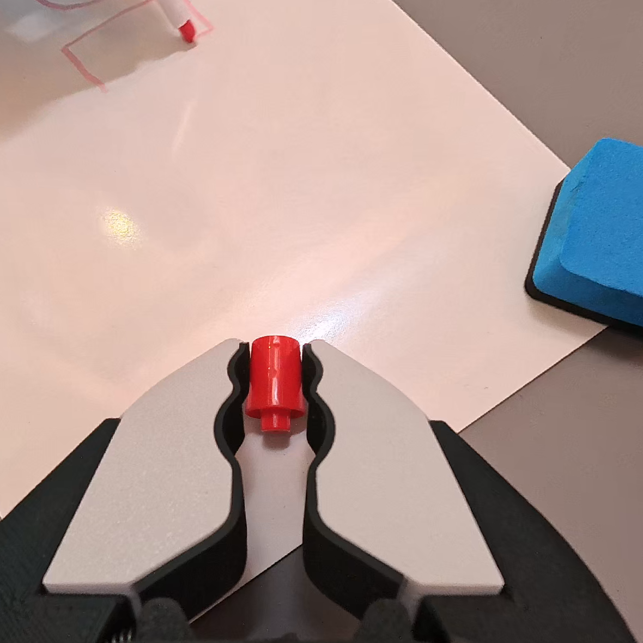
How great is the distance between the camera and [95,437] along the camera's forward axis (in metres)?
0.082

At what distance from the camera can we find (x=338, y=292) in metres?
0.158

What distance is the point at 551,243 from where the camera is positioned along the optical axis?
152 mm

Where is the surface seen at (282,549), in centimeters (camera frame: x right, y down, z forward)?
(-1.3, 7.0, 12.5)

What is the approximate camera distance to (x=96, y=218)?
165mm

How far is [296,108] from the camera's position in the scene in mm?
187

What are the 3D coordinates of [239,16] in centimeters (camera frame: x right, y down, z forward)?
(-3.8, -12.9, 20.4)

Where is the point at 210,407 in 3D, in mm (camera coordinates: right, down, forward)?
(-25, 20, 94)

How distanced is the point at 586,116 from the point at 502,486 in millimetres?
166

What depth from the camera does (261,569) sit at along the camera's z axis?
12.3 cm

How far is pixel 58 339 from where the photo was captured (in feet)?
0.481

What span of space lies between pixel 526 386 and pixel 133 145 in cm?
17.2

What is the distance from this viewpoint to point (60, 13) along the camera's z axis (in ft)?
0.662

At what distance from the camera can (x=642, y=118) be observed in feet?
0.626
